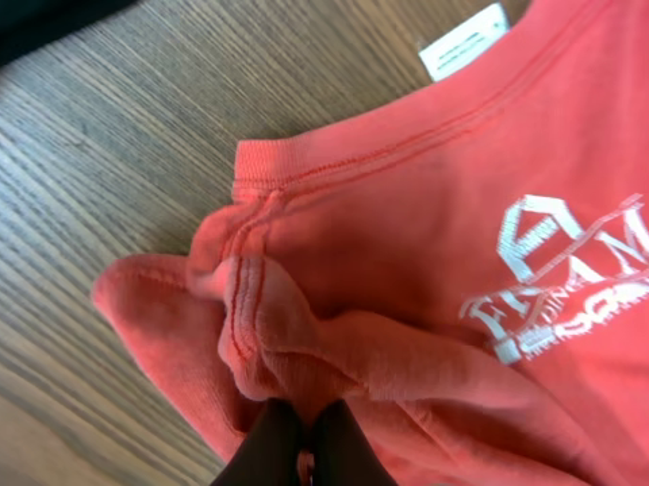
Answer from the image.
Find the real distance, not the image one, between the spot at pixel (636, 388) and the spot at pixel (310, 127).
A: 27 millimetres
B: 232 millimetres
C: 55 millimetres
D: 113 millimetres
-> B
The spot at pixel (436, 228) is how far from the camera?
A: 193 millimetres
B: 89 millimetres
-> A
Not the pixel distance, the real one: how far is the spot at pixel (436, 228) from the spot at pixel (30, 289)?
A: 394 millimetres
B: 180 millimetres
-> B
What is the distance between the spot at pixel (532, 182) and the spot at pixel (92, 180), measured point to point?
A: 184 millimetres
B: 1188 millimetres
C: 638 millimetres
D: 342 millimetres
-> A
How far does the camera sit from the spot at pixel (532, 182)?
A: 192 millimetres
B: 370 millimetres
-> A
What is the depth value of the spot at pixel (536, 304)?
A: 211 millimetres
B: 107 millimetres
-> A
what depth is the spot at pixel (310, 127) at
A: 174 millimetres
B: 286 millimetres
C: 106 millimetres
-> A
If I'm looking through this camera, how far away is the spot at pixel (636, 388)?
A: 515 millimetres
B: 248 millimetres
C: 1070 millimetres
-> B
